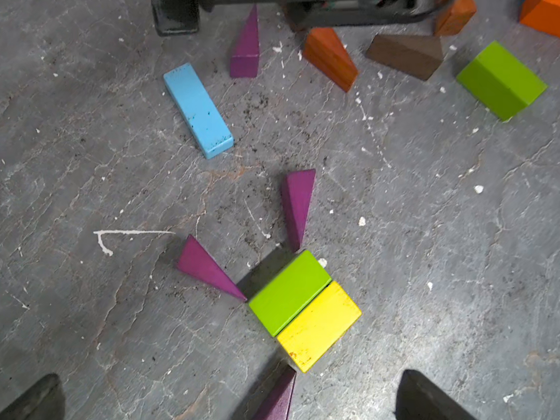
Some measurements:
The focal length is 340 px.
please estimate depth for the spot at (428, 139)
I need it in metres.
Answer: approx. 0.337 m
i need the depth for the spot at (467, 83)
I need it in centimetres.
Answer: approx. 35.1 cm
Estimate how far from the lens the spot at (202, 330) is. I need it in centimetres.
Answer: approx. 25.9 cm
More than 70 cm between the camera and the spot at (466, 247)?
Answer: no
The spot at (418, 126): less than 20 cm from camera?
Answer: no
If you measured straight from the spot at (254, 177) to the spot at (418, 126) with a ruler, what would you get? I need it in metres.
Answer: approx. 0.164 m
